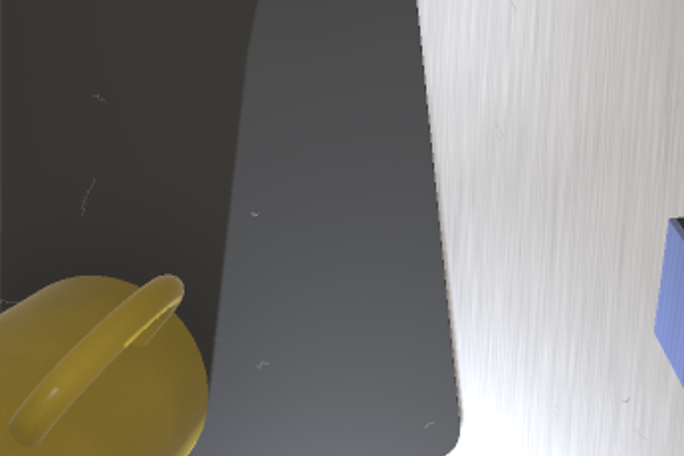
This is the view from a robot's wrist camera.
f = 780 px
- Compute the distance along the gripper's forward axis from the finger tips to the mug.
- About 76 millimetres
- Compute the distance along the gripper's forward axis from the finger tips to the spot at pixel [54, 48].
- About 171 millimetres
- Compute the distance along the gripper's forward axis from the finger tips to the spot at pixel [22, 355].
- About 80 millimetres
